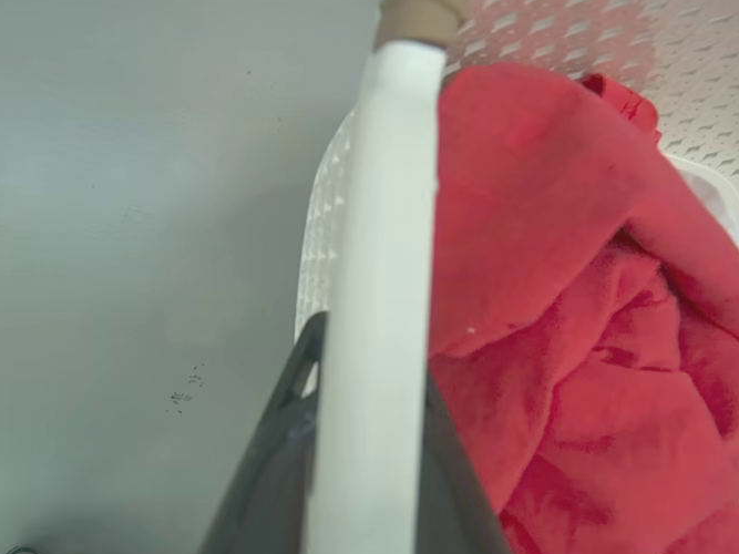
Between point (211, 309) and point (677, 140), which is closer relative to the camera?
point (677, 140)

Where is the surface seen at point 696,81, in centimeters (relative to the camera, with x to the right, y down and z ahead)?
(11.6, -7.0, 19.6)

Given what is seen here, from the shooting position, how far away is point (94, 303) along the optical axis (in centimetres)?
36.3

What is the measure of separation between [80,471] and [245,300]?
168mm

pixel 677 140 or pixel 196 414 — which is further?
pixel 196 414

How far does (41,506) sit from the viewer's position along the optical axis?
0.360 m

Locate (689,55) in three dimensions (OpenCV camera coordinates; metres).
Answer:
(0.106, -0.073, 0.182)

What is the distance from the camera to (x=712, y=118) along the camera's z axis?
8.72 inches

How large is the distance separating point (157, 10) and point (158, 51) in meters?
0.025

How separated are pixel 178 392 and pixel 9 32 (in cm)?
25.6

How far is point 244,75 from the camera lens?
1.269ft

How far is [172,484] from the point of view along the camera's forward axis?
389mm

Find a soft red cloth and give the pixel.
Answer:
(604,351)

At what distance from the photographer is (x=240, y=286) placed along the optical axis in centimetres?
40.0

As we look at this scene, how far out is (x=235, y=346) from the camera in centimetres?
39.7

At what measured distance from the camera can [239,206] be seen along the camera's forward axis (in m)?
0.399

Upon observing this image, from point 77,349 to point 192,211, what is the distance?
125 mm
